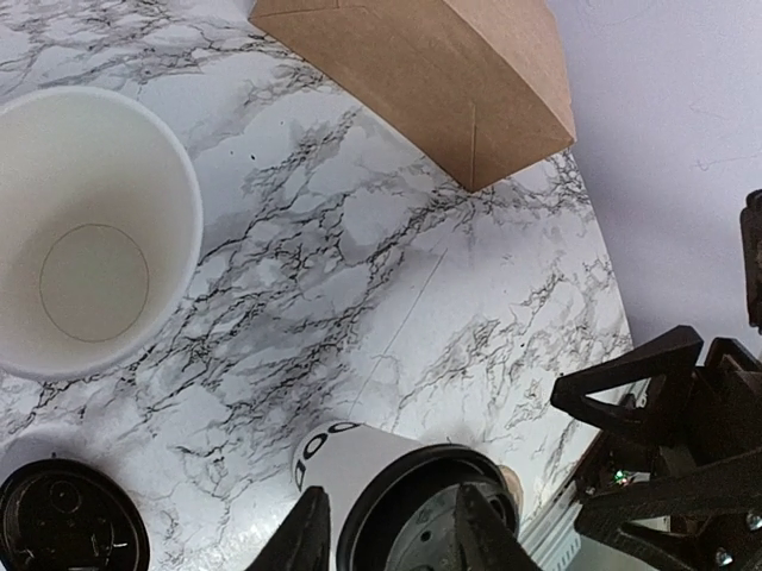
1. Tell me how much farther the gripper must advance to line up with the black lid located at <97, 528>.
24 mm.
2. Would moving the gripper 50 mm in its pointing direction leave it still before the cup located at <101, 219>? (yes/no)
Yes.
3. Which direction, left or right, aligns the end effector with the black lid located at <97, 528>?
Left.
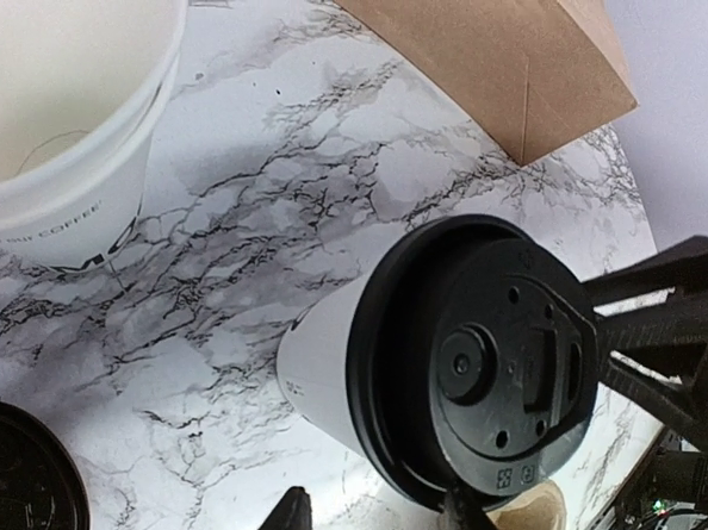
4. Tell me how much farther the gripper must advance to line up with the cup located at <446, 366>.
13 mm.
5. Which direction, left or right, aligns the end effector with the cup located at <446, 366>?
Right.
